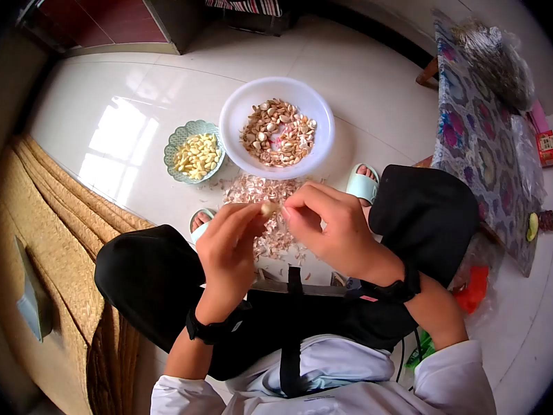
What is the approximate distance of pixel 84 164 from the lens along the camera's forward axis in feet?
5.51

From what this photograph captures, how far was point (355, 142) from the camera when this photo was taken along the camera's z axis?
2.202ft

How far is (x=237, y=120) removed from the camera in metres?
0.65

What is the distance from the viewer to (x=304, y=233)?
18.7cm

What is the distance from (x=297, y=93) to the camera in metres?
0.61

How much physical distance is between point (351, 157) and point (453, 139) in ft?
1.28

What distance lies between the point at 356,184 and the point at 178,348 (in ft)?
2.01

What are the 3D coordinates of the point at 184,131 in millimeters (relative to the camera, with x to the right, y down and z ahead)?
(-305, -255, 632)

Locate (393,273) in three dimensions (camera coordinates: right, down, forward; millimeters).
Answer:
(120, 66, 186)

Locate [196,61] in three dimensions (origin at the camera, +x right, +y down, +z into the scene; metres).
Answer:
(-0.318, -0.591, 0.660)

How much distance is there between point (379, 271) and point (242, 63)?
0.81 meters

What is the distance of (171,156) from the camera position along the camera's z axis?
24.45 inches

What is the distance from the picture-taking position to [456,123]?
0.984 ft

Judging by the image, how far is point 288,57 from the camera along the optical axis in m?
0.68

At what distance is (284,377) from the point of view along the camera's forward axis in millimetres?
250

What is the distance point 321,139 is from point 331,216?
0.51 metres

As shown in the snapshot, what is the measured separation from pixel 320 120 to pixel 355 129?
0.15 metres

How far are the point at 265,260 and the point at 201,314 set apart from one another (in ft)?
1.48
